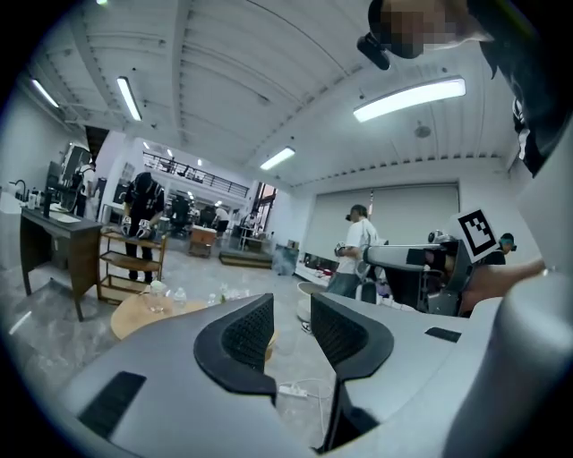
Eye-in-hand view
Note to self: check how much farther the surface at x=204, y=219 is from the camera than the surface at x=198, y=249. I need it in feet. Number only. Answer: 2.1
Estimate the camera's range to the surface at x=362, y=155. I need it in feet. Number only. Answer: 7.2
Estimate the distance between the camera and the surface at x=282, y=173. I need it in feet. Number only. Answer: 12.6
What distance separates the surface at x=301, y=275 from the camera? I need it in feet. Number only. Answer: 11.7
Camera-to-surface at x=312, y=194 range? I need it in feet. Number only. Answer: 12.9
